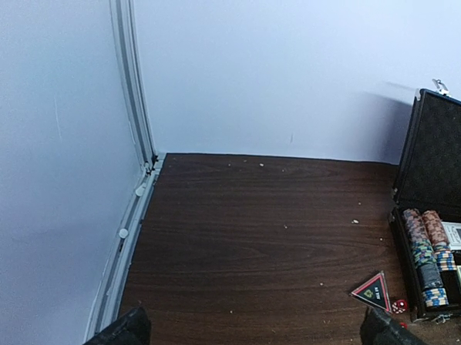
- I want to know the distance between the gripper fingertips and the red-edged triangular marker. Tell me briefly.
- Roughly 30.3 cm.
